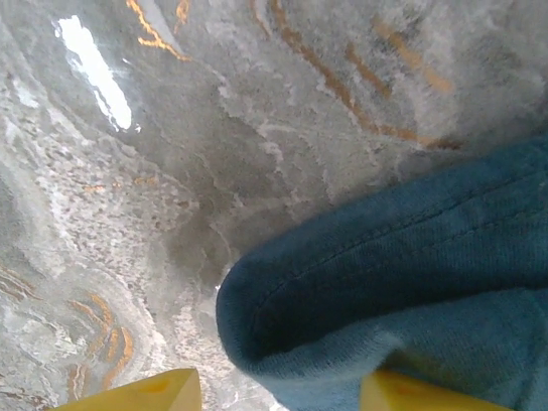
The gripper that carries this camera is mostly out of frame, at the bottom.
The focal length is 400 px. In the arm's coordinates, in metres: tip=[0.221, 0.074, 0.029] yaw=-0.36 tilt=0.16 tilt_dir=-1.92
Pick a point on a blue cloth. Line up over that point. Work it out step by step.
Blue cloth: at (448, 279)
Where the gripper would land: (279, 391)
Offset right in the picture ≈ 0.036 m
Offset up in the picture ≈ 0.027 m
Picture right, in the arm's axes = (cos(yaw), sin(yaw)) = (cos(-0.36), sin(-0.36)) = (0.936, -0.352)
Picture up, in the arm's axes = (-sin(yaw), cos(yaw)) = (0.352, 0.936)
Move = offset right × picture right + offset up × picture up = 0.036 × (0.936, -0.352) + 0.027 × (0.352, 0.936) = (0.043, 0.013) m
Target = tip + move = (0.221, 0.074) + (0.043, 0.013) = (0.264, 0.087) m
Distance to move = √(0.043² + 0.013²) = 0.045 m
Already lined up (within 0.02 m)? 0.045 ≥ 0.02, so no
